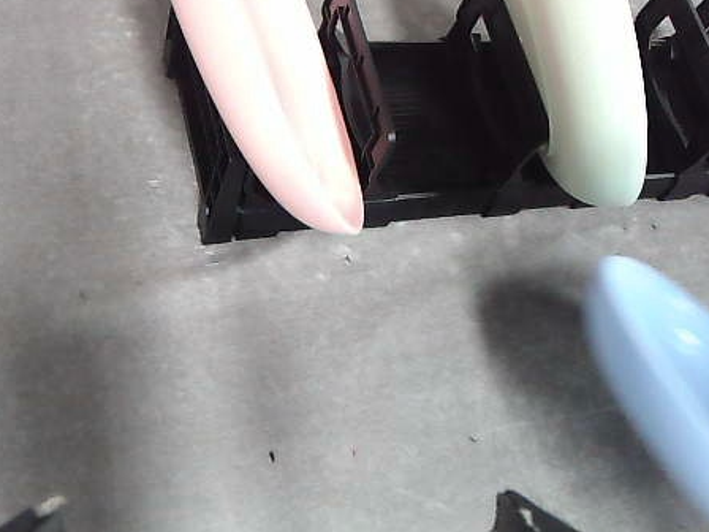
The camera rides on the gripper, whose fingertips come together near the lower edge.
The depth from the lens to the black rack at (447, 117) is 43.4 centimetres.
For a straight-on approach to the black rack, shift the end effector 9.9 centimetres right and 4.7 centimetres up.
